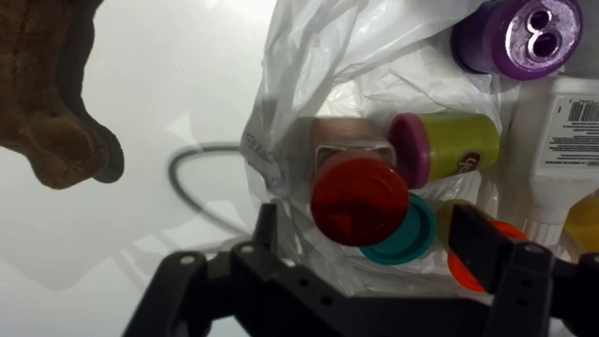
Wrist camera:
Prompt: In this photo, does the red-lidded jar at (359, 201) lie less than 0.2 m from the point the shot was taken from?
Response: yes

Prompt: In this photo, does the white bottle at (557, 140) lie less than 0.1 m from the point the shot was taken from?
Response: no

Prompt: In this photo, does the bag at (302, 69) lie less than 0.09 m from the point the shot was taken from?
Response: no

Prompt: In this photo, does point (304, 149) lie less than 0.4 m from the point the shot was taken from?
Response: yes

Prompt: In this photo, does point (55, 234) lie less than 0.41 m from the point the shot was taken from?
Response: yes

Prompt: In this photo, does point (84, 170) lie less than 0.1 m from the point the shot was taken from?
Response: no

